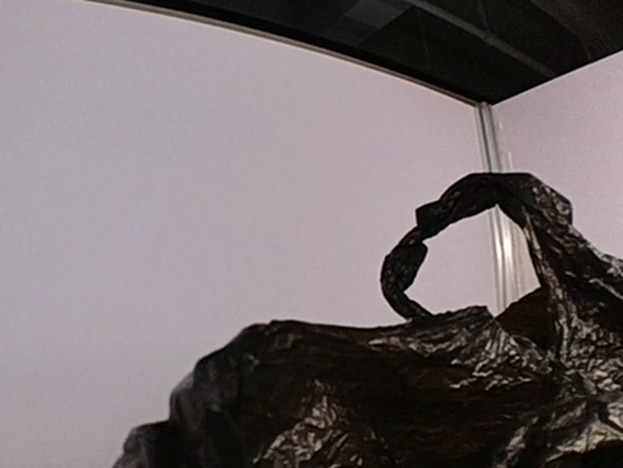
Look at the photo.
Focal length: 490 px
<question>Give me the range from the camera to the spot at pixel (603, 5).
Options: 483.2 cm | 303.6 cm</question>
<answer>303.6 cm</answer>
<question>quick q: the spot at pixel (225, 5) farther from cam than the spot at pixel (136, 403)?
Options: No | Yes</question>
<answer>Yes</answer>
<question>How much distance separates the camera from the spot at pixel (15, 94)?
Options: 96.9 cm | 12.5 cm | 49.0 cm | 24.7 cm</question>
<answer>49.0 cm</answer>
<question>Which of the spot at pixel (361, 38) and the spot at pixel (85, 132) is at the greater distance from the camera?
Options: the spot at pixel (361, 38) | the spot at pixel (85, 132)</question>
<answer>the spot at pixel (361, 38)</answer>
